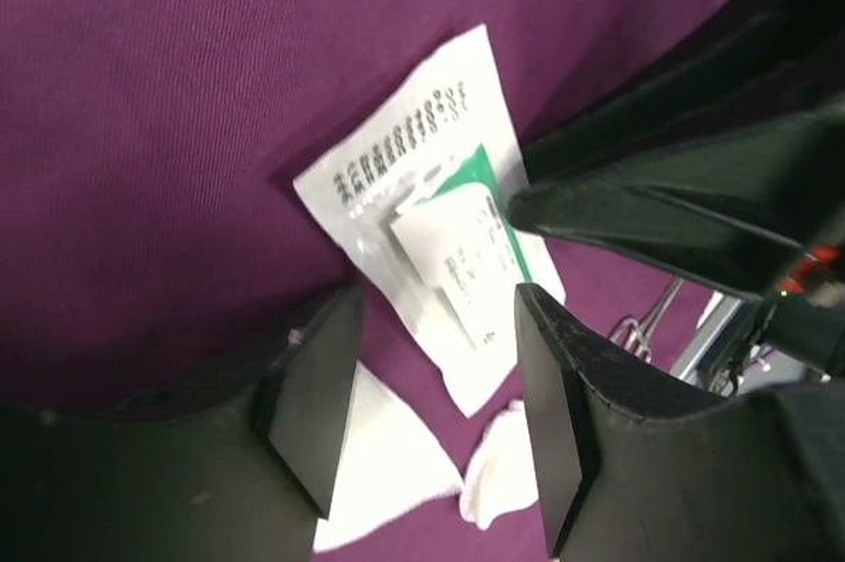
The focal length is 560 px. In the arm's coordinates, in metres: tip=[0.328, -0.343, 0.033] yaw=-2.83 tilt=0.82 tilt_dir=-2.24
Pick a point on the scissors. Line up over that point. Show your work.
Scissors: at (632, 334)
Where the gripper would land: (407, 271)
Error right in the picture ≈ 0.146 m
Error up in the picture ≈ -0.101 m
Picture right, in the arm's axes = (cos(yaw), sin(yaw)) = (cos(-2.83), sin(-2.83)) = (-0.952, -0.307)
Picture up, in the arm's axes = (-sin(yaw), cos(yaw)) = (0.307, -0.952)
Move = error right · picture right + error up · picture up = 0.146 · (-0.952, -0.307) + (-0.101) · (0.307, -0.952) = (-0.170, 0.051) m
Goal = tip + move = (0.328, -0.343) + (-0.170, 0.051) = (0.158, -0.292) m
Length of the move = √((-0.170)² + 0.051²) = 0.177 m
Lined up before the move (within 0.02 m)? 0.177 ≥ 0.02, so no
